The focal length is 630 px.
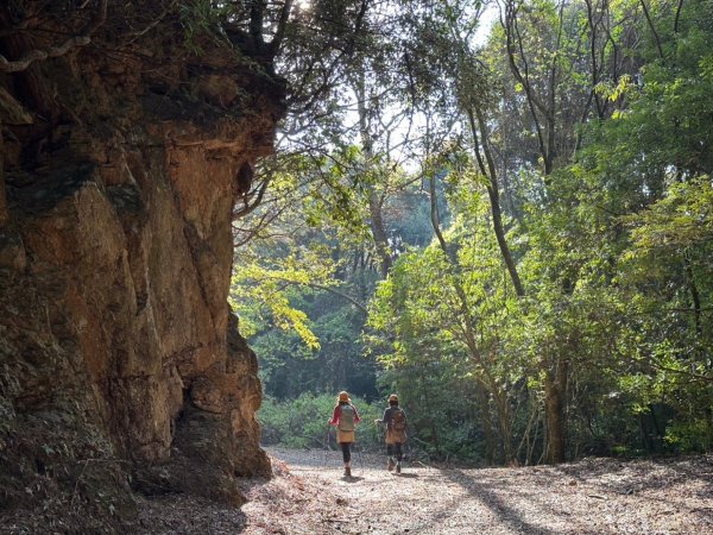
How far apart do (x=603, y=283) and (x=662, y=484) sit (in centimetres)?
403

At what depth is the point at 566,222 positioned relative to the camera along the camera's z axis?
42.5 ft

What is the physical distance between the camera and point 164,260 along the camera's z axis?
753cm

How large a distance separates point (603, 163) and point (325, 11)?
6.63 metres

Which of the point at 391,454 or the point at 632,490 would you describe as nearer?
the point at 632,490

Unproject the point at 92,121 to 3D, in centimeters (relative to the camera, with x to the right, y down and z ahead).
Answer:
(-272, -150, 652)

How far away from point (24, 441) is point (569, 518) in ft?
20.9

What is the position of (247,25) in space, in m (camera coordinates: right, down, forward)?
(-1.43, -3.18, 8.31)

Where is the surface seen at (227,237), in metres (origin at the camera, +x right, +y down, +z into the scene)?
(-1.93, -0.45, 9.48)

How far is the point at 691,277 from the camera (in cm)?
1034

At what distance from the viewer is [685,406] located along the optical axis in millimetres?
10828

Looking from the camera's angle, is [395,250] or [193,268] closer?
[193,268]

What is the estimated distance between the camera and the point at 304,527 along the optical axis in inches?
276

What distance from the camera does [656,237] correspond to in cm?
795

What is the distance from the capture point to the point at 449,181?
1006 centimetres

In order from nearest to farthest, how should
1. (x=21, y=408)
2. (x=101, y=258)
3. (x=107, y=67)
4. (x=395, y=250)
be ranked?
(x=21, y=408)
(x=101, y=258)
(x=107, y=67)
(x=395, y=250)

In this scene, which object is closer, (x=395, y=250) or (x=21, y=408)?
(x=21, y=408)

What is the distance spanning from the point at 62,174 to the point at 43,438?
2.61m

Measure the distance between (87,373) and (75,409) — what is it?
555mm

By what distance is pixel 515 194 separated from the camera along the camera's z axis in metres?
25.8

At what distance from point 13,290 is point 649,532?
6.85 meters

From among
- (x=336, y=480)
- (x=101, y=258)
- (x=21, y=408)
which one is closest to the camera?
(x=21, y=408)

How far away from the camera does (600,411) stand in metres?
14.3
